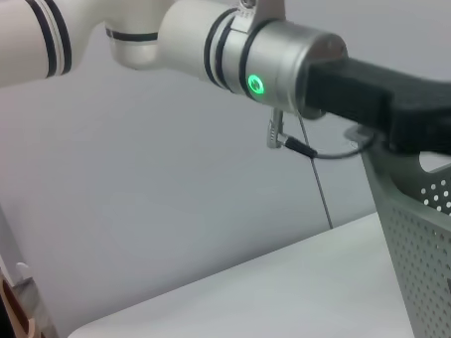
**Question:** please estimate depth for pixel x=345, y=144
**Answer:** About 839mm.

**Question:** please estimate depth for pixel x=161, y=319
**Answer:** About 739mm.

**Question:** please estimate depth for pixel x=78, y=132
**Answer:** About 784mm.

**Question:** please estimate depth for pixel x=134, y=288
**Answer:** About 825mm.

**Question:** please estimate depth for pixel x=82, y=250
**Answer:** About 808mm.

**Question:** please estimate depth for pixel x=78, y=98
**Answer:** About 777mm.

